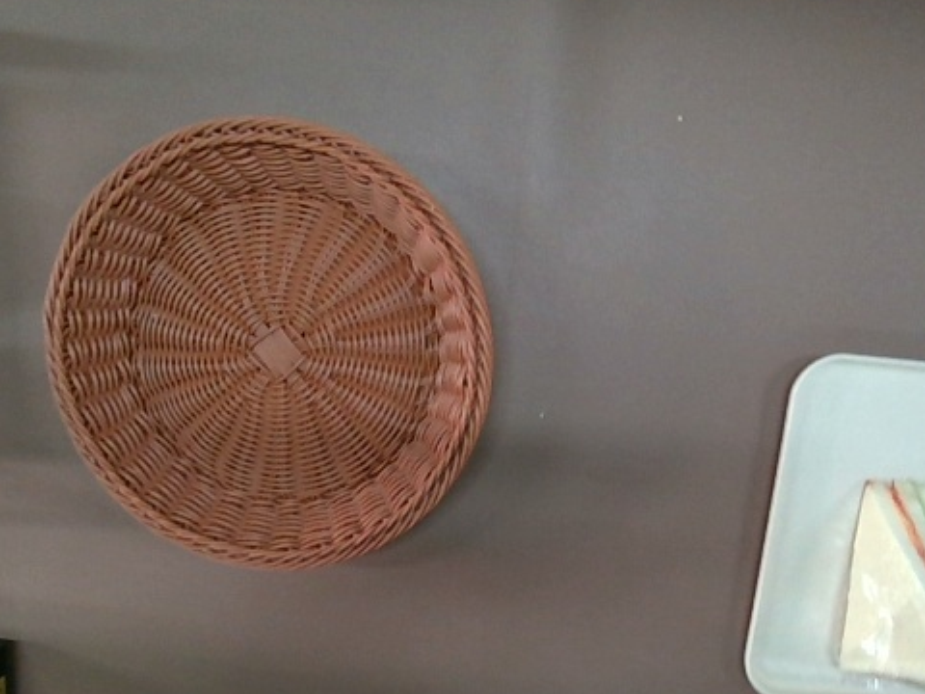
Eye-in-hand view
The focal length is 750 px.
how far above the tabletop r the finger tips 38.8 cm
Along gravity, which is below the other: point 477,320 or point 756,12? point 756,12
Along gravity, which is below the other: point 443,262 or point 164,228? point 164,228
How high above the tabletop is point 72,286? 5.0 cm
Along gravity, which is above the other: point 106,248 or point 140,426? point 106,248
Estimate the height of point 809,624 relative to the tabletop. 0.0 cm
